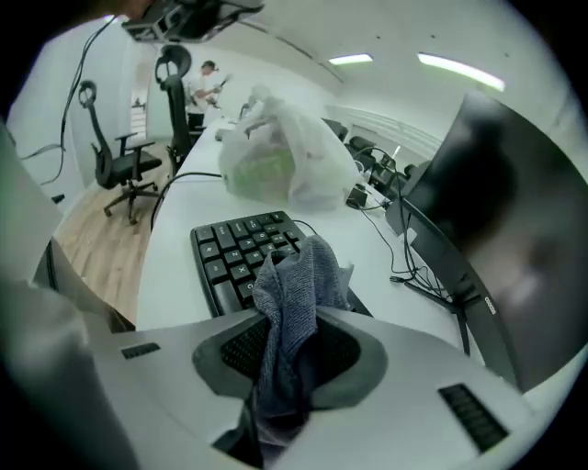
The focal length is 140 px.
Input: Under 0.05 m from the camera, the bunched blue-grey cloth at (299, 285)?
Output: no
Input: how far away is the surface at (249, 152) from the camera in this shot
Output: 0.197 m
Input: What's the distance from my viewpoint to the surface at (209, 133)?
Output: 0.594 m
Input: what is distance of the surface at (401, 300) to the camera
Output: 0.190 m
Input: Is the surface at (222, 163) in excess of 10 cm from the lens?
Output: yes
